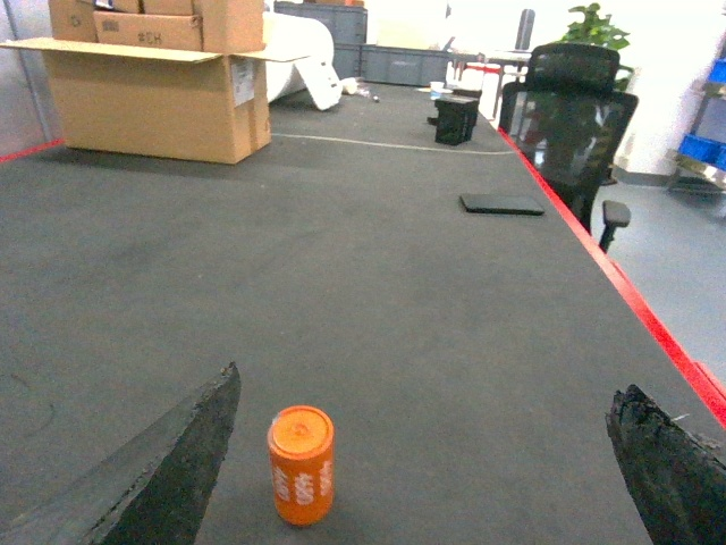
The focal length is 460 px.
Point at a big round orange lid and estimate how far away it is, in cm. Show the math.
Location: (301, 432)
Edges: (269, 432), (332, 432)
Size in the image = 332 - 269 = 63 px
Actual size: about 4.3 cm
Depth = focal length * actual size / size in the image = 460 * 4.3 / 63 = 31.4 cm
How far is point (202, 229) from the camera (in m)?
0.785
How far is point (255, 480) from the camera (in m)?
0.367
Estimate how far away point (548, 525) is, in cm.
35.1
